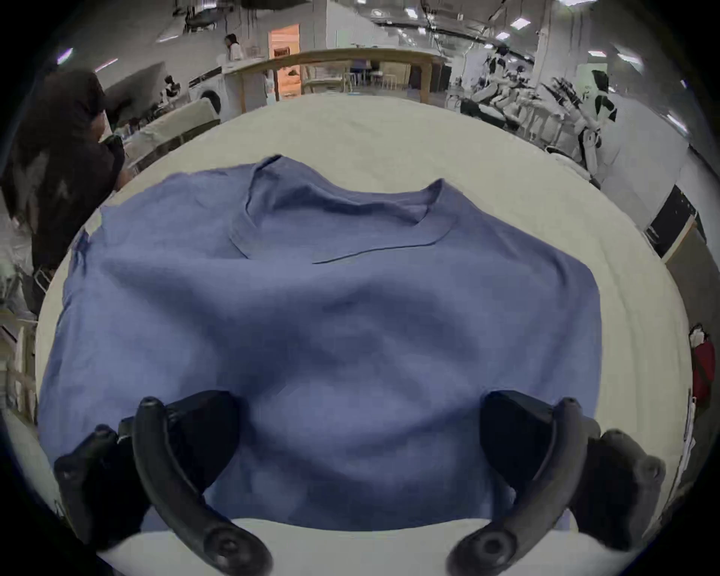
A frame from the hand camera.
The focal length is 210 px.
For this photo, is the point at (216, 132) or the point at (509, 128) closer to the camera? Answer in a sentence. The nearer to the camera, of the point at (216, 132) and the point at (509, 128), is the point at (216, 132).
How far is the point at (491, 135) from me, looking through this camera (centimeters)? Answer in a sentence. The distance from the camera to the point at (491, 135) comes out to 37.0 centimeters.
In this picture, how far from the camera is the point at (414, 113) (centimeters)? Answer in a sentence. Judging by eye, the point at (414, 113) is 39.1 centimeters from the camera.
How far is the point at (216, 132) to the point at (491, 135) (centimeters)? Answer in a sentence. distance from the point at (216, 132) to the point at (491, 135) is roughly 68.4 centimeters
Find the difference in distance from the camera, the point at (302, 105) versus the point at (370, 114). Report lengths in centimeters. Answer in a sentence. Compared with the point at (370, 114), the point at (302, 105) is farther from the lens by 8.8 centimeters.
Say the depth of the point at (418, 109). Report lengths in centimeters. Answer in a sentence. Looking through the camera, the point at (418, 109) is about 43.8 centimeters away.
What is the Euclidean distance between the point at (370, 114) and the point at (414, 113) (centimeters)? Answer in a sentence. Between the point at (370, 114) and the point at (414, 113), the distance is 13.1 centimeters.
